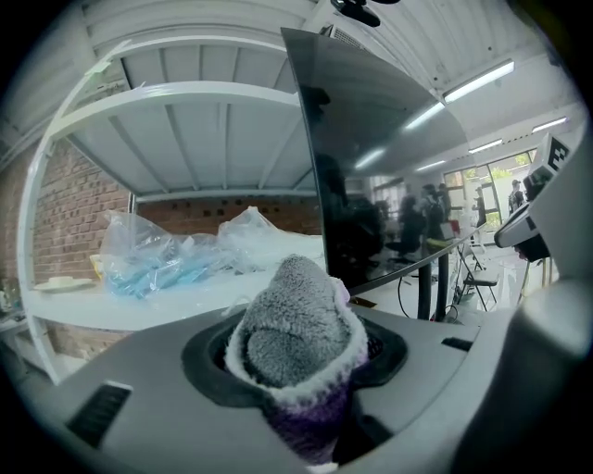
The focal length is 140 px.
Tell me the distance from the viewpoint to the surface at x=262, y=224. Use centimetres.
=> Approx. 35.0 cm.
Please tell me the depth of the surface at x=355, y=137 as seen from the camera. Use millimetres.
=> Approx. 191 mm.
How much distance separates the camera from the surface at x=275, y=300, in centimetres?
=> Approx. 6.9 cm.
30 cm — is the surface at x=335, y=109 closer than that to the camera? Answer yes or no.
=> Yes.
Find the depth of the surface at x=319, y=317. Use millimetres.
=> Approx. 63 mm.
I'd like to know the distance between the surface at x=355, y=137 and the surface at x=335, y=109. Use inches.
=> Approx. 2.3 in.
